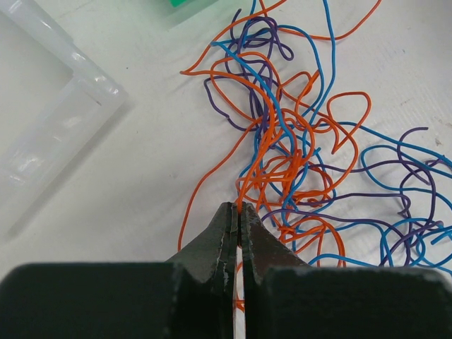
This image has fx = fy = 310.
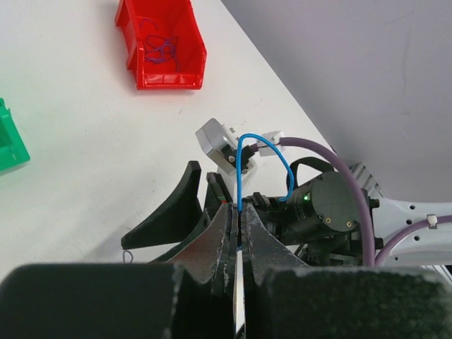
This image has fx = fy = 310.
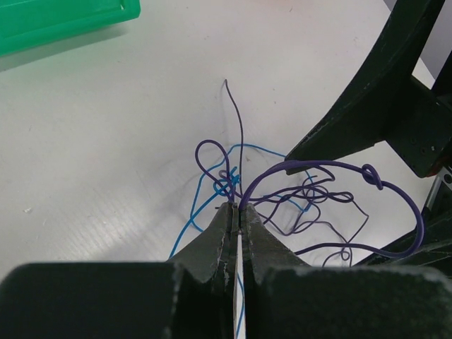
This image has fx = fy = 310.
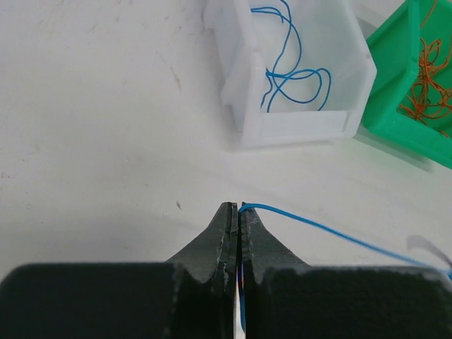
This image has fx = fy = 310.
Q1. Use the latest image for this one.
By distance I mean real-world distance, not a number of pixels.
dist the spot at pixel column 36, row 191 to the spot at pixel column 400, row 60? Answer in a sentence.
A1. The segment joining the spot at pixel column 36, row 191 and the spot at pixel column 400, row 60 has a length of 13.5 inches.

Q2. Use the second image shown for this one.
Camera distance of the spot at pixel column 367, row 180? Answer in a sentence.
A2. Judging by eye, the spot at pixel column 367, row 180 is 30.1 inches from the camera.

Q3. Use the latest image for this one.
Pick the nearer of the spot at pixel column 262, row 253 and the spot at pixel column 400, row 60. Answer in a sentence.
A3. Of the spot at pixel column 262, row 253 and the spot at pixel column 400, row 60, nearest the camera position is the spot at pixel column 262, row 253.

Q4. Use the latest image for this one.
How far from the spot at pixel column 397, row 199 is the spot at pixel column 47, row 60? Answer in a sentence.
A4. Measured point to point, the spot at pixel column 47, row 60 and the spot at pixel column 397, row 199 are 14.3 inches apart.

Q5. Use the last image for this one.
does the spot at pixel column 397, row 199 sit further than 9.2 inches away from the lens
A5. Yes.

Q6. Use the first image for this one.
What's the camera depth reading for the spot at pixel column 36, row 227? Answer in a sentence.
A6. The camera sees the spot at pixel column 36, row 227 at a depth of 8.6 inches.

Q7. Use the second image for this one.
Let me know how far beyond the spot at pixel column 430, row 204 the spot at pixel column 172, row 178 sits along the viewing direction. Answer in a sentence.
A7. The depth gap between the spot at pixel column 430, row 204 and the farther spot at pixel column 172, row 178 is 8.4 inches.

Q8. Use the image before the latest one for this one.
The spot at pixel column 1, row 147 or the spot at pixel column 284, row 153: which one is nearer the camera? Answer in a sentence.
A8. From the camera's viewpoint, the closer of the spot at pixel column 1, row 147 and the spot at pixel column 284, row 153 is the spot at pixel column 1, row 147.

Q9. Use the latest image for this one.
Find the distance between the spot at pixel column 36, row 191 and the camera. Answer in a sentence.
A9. The spot at pixel column 36, row 191 has a depth from the camera of 9.0 inches.

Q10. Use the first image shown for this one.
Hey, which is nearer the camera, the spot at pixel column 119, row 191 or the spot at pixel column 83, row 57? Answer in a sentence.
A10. Of the spot at pixel column 119, row 191 and the spot at pixel column 83, row 57, the shallower in depth is the spot at pixel column 83, row 57.

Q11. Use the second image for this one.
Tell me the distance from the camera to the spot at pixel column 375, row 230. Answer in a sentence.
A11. Seen from the camera, the spot at pixel column 375, row 230 lies at a depth of 12.5 inches.

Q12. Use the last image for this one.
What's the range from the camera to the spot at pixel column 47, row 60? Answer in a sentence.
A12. Seen from the camera, the spot at pixel column 47, row 60 lies at a depth of 10.4 inches.

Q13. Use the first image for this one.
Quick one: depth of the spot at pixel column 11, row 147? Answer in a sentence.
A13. The distance from the camera to the spot at pixel column 11, row 147 comes out to 7.0 inches.

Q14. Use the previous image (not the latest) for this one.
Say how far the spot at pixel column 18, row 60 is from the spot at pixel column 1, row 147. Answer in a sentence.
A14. Going straight from the spot at pixel column 18, row 60 to the spot at pixel column 1, row 147 covers 2.7 inches.

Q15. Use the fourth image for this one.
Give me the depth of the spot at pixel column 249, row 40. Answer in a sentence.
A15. The photo places the spot at pixel column 249, row 40 at a depth of 9.0 inches.

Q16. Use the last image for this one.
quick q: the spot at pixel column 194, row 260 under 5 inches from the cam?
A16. Yes.

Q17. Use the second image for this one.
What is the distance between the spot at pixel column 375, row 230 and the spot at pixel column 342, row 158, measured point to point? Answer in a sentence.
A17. The distance of the spot at pixel column 375, row 230 from the spot at pixel column 342, row 158 is about 20.7 inches.

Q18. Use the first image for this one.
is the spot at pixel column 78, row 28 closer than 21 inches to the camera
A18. Yes.

